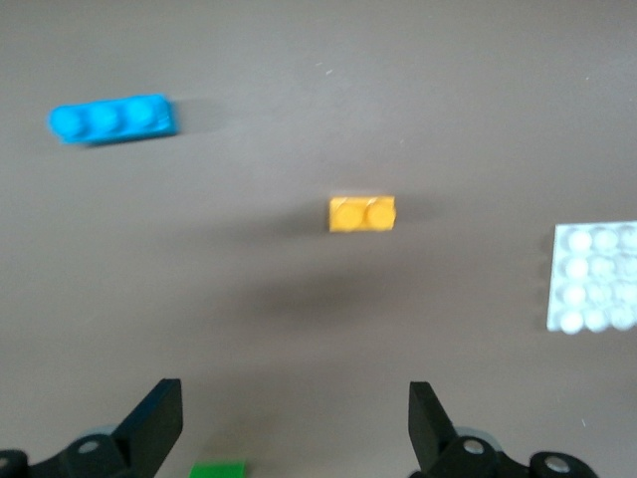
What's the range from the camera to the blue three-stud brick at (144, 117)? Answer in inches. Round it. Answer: It's 13 in away.
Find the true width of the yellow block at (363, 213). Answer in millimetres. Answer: roughly 33 mm
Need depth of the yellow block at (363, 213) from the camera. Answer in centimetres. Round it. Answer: The depth is 37 cm.
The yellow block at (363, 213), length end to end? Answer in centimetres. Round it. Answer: Approximately 6 cm.
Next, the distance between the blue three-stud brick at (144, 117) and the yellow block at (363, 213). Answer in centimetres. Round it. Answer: Approximately 21 cm.
